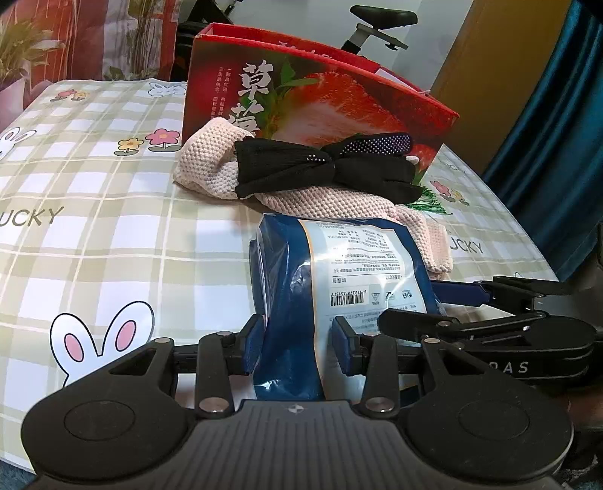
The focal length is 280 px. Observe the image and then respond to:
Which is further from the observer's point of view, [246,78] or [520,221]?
[520,221]

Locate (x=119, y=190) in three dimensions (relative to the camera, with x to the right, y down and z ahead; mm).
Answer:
(-158, -58, 208)

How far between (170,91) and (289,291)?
427 mm

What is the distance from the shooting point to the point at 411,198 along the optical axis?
0.870 ft

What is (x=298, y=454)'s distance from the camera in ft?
0.146

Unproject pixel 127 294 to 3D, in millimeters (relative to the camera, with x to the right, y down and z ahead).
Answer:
(-108, 25, 155)

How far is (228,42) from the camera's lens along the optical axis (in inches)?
7.10

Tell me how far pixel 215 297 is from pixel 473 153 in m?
0.930

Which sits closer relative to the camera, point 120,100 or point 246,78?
point 246,78

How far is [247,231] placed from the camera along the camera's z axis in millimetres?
221

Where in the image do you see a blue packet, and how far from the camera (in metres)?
(286, 301), 0.149 metres

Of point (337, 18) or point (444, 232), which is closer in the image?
point (444, 232)

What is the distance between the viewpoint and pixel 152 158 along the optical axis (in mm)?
248

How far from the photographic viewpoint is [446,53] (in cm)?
65.3

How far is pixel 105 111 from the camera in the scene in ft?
0.952

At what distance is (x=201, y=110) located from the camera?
0.226 meters

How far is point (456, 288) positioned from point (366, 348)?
0.132 meters

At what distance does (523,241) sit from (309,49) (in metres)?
0.506
